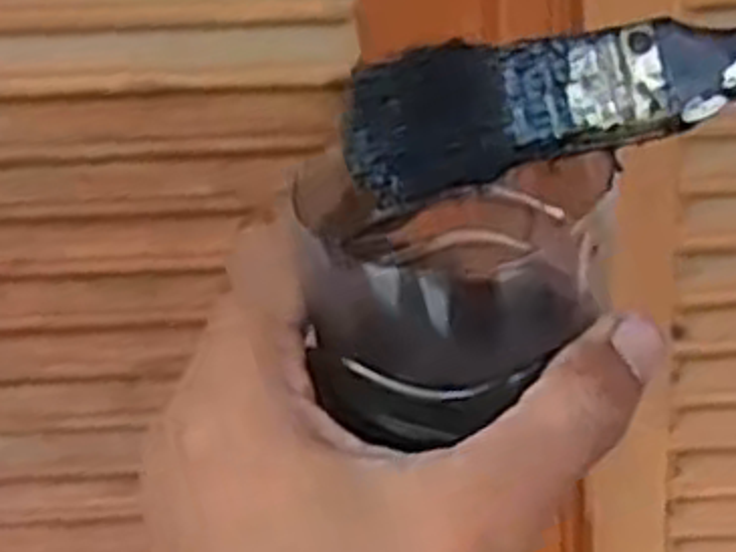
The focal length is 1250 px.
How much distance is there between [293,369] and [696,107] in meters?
0.100

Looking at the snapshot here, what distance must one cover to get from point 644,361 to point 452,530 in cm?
5.6

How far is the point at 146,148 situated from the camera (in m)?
0.599

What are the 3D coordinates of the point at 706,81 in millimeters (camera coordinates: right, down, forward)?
(69, -40, 251)

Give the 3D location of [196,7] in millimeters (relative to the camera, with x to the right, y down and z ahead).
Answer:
(-75, -119, 564)

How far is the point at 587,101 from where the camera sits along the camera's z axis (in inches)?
10.01

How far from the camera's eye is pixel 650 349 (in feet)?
0.870

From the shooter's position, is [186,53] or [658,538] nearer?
[186,53]

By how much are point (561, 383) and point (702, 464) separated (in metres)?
0.438

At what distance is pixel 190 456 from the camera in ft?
0.849

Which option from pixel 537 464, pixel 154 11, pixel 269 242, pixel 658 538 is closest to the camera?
pixel 537 464

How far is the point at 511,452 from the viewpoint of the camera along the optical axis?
25.0 centimetres

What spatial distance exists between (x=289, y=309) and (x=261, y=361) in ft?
0.053

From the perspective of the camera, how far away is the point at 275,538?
0.251m

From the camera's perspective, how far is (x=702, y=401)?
64.0 cm

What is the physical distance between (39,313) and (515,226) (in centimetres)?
39.3

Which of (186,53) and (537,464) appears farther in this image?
(186,53)

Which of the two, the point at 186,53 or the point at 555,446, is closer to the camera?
the point at 555,446

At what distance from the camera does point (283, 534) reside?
0.824ft

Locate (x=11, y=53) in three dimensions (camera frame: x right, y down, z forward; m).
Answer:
(-0.159, -0.100, 0.581)

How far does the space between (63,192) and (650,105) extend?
0.413 metres

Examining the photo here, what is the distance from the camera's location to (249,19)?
56.2 cm

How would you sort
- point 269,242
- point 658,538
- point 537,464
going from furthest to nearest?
point 658,538, point 269,242, point 537,464
